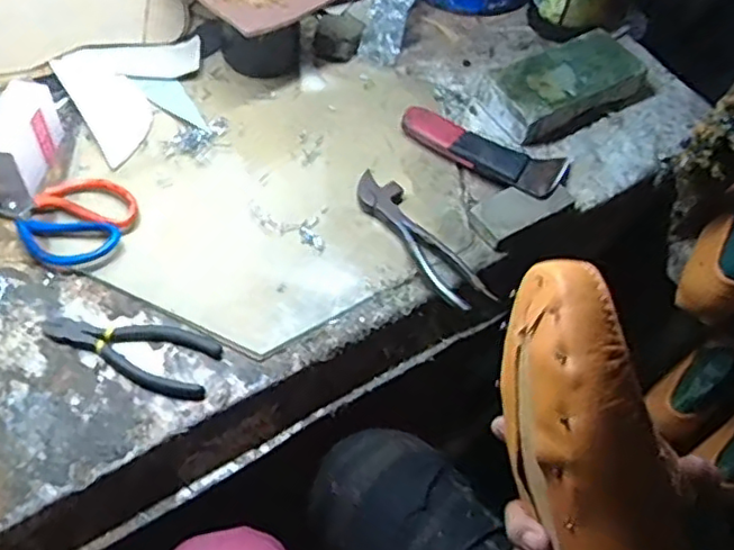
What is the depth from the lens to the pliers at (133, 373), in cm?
59.3
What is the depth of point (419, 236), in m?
0.667
